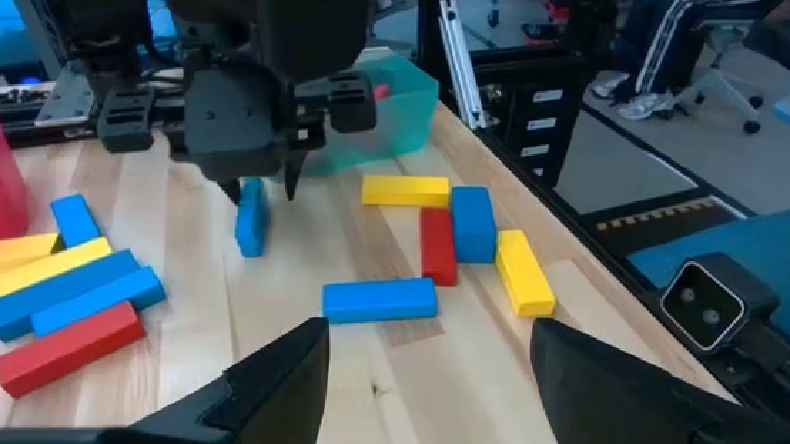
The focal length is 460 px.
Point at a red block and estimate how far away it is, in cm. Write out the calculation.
Pixel: (89, 340)
Endpoints: (60, 332), (78, 369)
Apparent size = √((78 - 60)² + (369 - 332)²) = 41 px
Real size ≈ 2.5 cm
Depth = focal length · real size / apparent size = 460 · 2.5 / 41 = 28.0 cm
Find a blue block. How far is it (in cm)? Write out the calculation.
Pixel: (402, 299)
Endpoints: (322, 304), (436, 297)
Apparent size = √((436 - 322)² + (304 - 297)²) = 114 px
Real size ≈ 7.5 cm
Depth = focal length · real size / apparent size = 460 · 7.5 / 114 = 30.3 cm
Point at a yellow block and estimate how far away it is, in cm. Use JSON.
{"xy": [522, 276], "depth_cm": 32.0}
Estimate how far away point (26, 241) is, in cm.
34.2
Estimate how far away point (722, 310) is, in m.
0.262
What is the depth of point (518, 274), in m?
0.322
